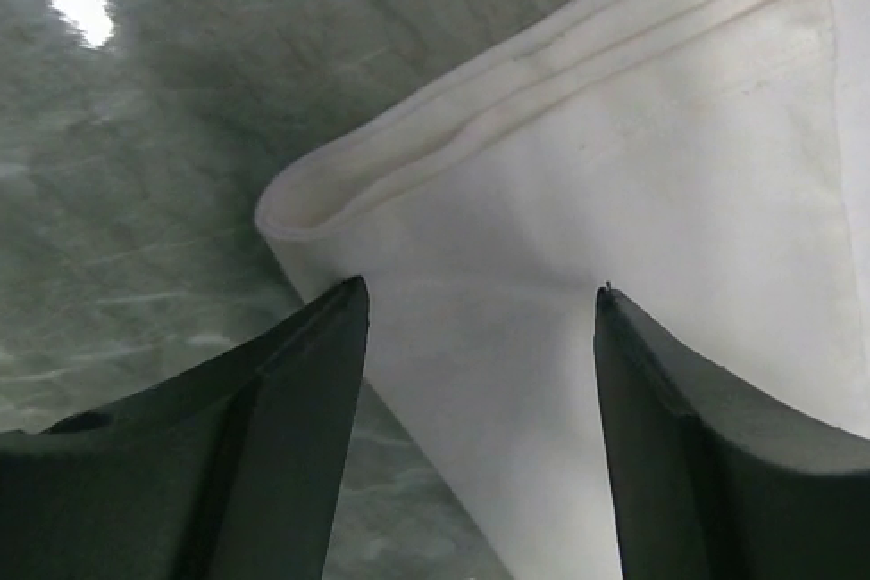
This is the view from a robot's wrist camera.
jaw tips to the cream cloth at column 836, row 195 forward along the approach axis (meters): 0.041
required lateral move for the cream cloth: right
